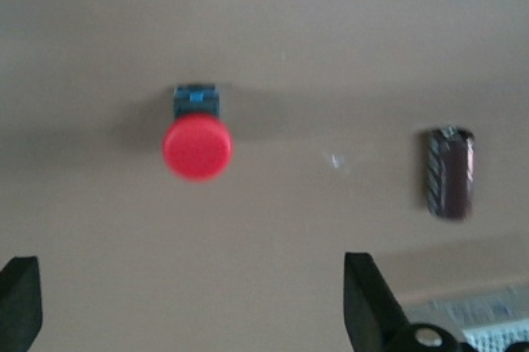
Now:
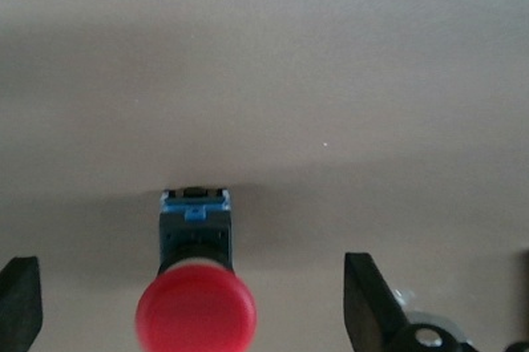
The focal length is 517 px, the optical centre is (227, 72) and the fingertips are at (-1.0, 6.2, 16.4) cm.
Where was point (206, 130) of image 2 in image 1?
[203, 46]
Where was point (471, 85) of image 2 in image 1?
[383, 18]
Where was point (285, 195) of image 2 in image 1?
[255, 91]
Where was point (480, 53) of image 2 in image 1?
out of view
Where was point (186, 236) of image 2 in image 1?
[190, 109]
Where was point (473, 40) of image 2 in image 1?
out of view
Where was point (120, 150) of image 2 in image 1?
[146, 59]
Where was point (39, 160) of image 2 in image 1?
[93, 67]
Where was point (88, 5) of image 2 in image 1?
out of view
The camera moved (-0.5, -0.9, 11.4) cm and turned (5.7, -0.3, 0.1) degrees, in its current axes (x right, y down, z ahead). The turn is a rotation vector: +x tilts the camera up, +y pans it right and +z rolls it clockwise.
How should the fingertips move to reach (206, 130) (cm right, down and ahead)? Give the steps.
Same point in image 1: (203, 46)
Lens distortion: small
Without the rotation = (203, 46) rotated by (-5.7, 0.3, -0.1) degrees = (206, 98)
Shift in y = 98 - 130 = -32 px
Pixels from centre = 98 - 72 = 26 px
Depth = (focal length * move down - pixels from centre * move ahead) / shift = (517 * (-0.9) - 26 * 11.4) / (-32) = (-465.3 - 296.4) / (-32) = -761.7 / (-32) = 23.8 cm
Right of the camera = (x - centre x) * depth / focal length = (206 - 227) * 23.8 / 517 = -1.0 cm
Down from the camera = (y - centre y) * depth / focal length = (130 - 72) * 23.8 / 517 = 2.7 cm
Offset = (right, down, depth) - fingertips = (-1.0, 2.7, 23.8) - (-1.0, 6.2, 16.4) = (0.0, -3.5, 7.4) cm
Between the fingers? no
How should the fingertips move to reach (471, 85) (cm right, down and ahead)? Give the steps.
Same point in image 1: (383, 18)
Lens distortion: small
Without the rotation = (383, 18) rotated by (-5.7, 0.3, -0.1) degrees = (385, 69)
Shift in x = 385 - 471 = -86 px
Pixels from centre = 385 - 227 = 158 px
Depth = (focal length * move right - pixels from centre * move ahead) / shift = (517 * (-0.5) - 158 * 11.4) / (-86) = (-258.5 - 1801.2) / (-86) = -2059.7 / (-86) = 23.9 cm
Right of the camera = (x - centre x) * depth / focal length = (471 - 227) * 23.9 / 517 = 11.3 cm
Down from the camera = (y - centre y) * depth / focal length = (85 - 72) * 23.9 / 517 = 0.6 cm
Offset = (right, down, depth) - fingertips = (11.3, 0.6, 23.9) - (-1.0, 6.2, 16.4) = (12.3, -5.6, 7.5) cm
Between the fingers? no
